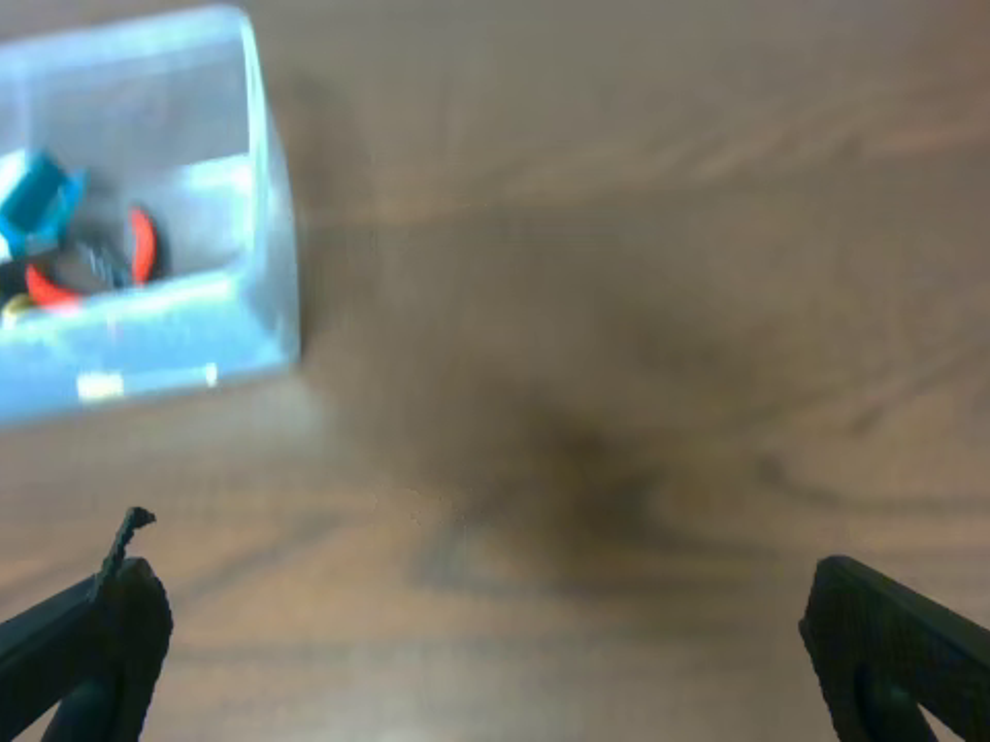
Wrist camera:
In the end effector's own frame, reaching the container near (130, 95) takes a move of 207 mm left, 55 mm up and 345 mm forward.
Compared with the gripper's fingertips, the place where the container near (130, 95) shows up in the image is higher.
